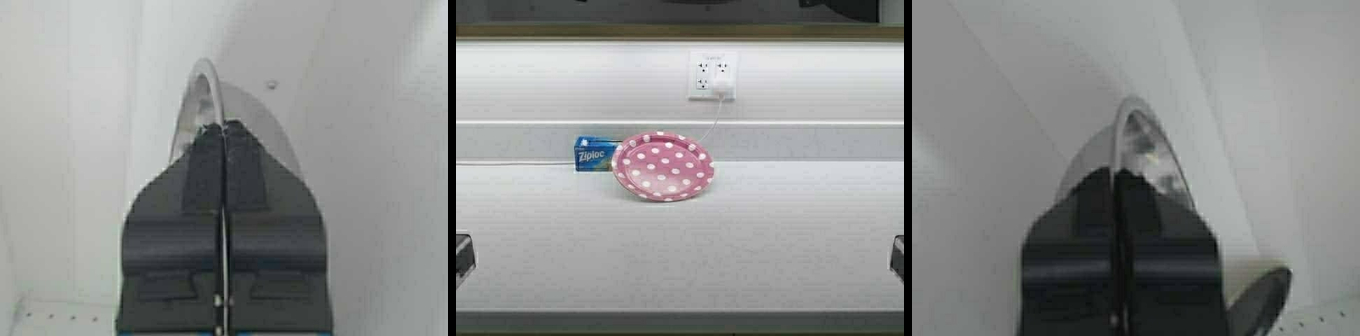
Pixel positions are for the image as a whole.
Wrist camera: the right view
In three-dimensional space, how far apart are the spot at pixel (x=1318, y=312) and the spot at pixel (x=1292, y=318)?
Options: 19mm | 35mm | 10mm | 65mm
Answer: 35mm
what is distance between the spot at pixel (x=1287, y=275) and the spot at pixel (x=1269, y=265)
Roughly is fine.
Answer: 25mm
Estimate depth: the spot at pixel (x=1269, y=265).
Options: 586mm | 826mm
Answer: 586mm
